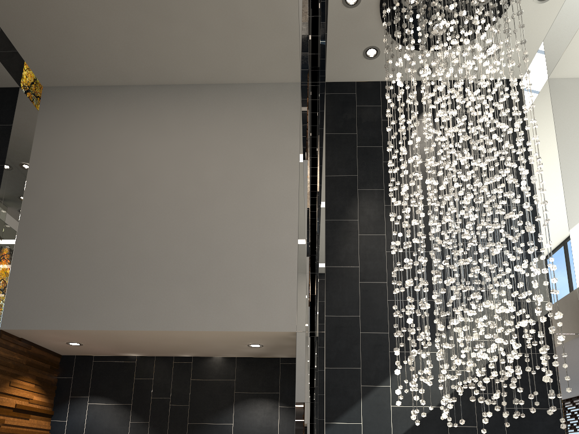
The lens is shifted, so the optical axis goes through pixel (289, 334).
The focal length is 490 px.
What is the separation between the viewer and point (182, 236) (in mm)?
5455

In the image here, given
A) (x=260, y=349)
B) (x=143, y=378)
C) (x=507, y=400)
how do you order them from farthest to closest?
(x=143, y=378) → (x=260, y=349) → (x=507, y=400)

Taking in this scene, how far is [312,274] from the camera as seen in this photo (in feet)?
17.3

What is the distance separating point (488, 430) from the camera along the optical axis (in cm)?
477

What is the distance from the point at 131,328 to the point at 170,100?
289 cm

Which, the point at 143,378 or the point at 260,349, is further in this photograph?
the point at 143,378

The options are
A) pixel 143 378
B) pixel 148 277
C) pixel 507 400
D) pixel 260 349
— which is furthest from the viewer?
pixel 143 378

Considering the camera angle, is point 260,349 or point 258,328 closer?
point 258,328

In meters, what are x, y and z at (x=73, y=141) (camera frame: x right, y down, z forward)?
(-2.59, -2.31, 5.84)

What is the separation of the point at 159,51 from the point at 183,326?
3157 mm

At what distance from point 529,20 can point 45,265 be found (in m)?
5.77

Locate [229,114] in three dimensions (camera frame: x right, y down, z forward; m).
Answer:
(-0.71, -2.63, 5.84)

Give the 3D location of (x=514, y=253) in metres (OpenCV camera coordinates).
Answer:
(2.42, -0.87, 5.23)

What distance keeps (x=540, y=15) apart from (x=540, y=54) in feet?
1.77

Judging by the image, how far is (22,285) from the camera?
539 cm

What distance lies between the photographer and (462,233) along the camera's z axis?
5.32 metres

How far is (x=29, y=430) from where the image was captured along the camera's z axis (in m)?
5.79

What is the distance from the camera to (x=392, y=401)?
489 centimetres

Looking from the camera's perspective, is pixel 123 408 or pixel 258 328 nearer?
pixel 258 328

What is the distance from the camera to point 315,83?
19.4ft

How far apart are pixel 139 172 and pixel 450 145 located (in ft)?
11.4

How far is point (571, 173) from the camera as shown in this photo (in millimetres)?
5444

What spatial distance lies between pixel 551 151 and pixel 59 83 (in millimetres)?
5919
